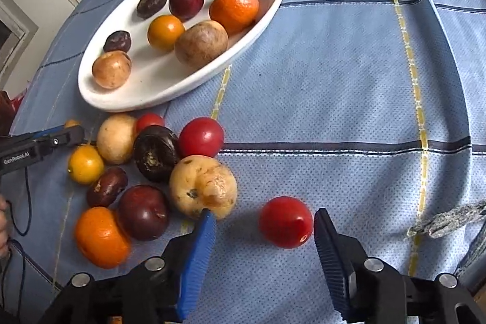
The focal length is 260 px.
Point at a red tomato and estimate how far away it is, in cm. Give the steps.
Position in the image: (286, 220)
Edges: (275, 244), (297, 199)
Span in the image = sqrt((297 - 275)**2 + (244 - 199)**2) = 50 px
True span ~ 2.8 cm
Depth = focal length * true span / span in the image = 260 * 2.8 / 50 = 14.6 cm
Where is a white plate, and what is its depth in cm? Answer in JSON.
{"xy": [159, 77], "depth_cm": 23.0}
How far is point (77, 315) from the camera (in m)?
0.05
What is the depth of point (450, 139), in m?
0.14
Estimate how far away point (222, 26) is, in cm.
19.7
